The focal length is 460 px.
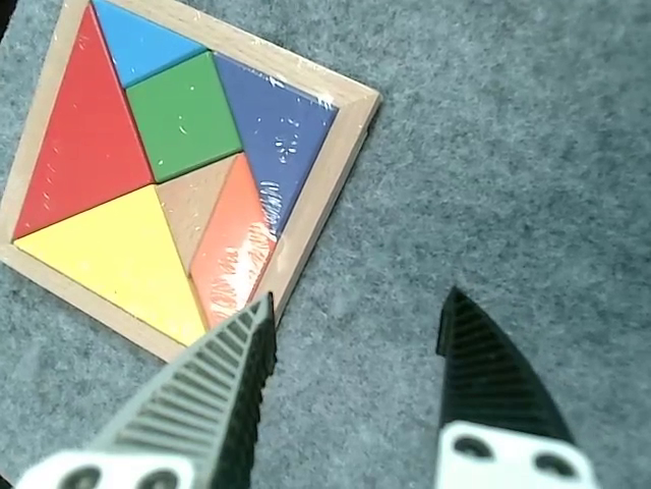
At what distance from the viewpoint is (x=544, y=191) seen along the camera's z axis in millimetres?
141

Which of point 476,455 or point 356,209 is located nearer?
point 476,455

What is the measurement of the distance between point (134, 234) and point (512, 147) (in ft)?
0.421

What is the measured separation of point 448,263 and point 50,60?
15.5 centimetres

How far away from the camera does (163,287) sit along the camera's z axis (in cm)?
16.5

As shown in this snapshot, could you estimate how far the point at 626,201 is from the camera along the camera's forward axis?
0.136 meters

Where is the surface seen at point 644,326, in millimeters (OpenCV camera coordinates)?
(100, 27, 140)

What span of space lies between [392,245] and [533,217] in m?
0.044

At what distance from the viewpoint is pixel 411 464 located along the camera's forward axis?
0.162 metres

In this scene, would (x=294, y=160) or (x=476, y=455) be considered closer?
(x=476, y=455)

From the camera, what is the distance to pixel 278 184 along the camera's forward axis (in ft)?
0.493

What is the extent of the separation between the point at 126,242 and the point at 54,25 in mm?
85

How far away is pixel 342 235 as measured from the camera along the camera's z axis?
0.157 meters

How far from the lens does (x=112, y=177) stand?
0.163 m

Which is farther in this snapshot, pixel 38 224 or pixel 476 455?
pixel 38 224

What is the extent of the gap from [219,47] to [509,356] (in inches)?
4.88

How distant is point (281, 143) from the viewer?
148 millimetres

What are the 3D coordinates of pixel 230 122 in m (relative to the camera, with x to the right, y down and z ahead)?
(-0.027, -0.038, 0.151)

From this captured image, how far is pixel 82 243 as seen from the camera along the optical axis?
0.557 feet

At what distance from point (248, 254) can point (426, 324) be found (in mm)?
64

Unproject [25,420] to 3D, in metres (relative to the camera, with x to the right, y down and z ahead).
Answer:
(-0.123, 0.077, 0.197)
